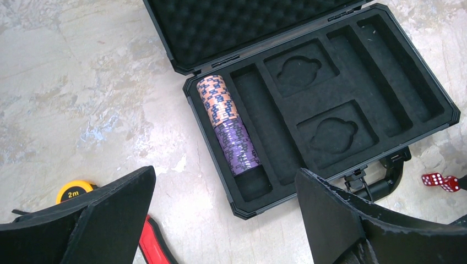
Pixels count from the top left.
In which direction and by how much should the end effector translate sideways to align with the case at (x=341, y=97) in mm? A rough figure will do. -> The horizontal offset in the image from the tool tip to the case at (x=341, y=97) is 152 millimetres to the right.
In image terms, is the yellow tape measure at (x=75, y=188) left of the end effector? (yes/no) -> Yes.
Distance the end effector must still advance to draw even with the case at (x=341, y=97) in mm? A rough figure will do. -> Along the gripper's pointing direction, the case at (x=341, y=97) lies ahead of the fingertips by 174 millimetres.
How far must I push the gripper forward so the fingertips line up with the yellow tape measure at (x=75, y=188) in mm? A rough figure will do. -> Only counting the approach direction, the yellow tape measure at (x=75, y=188) is forward of the fingertip plane by 88 millimetres.
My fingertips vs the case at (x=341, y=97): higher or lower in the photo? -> The fingertips are lower in the photo.
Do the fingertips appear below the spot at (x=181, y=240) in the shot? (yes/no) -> No.
